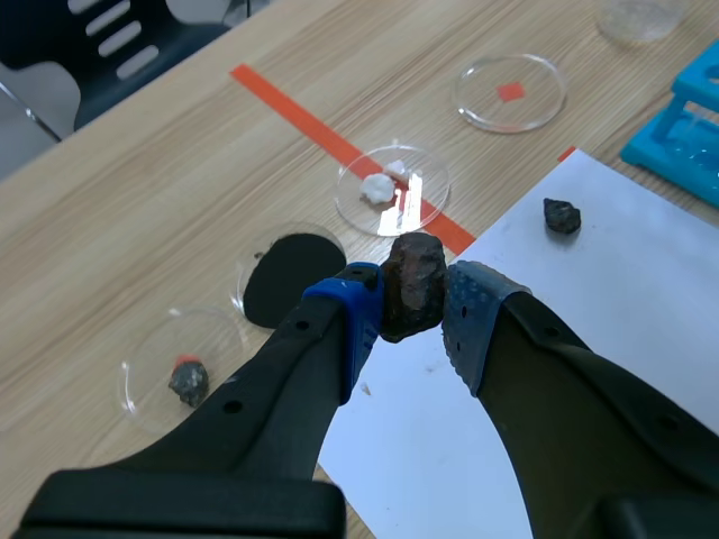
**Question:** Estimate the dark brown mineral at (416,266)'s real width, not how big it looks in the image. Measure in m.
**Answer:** 0.018 m

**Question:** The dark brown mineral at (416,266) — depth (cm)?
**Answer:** 13.1 cm or so.

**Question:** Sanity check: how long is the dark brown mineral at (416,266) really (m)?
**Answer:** It's 0.032 m long.

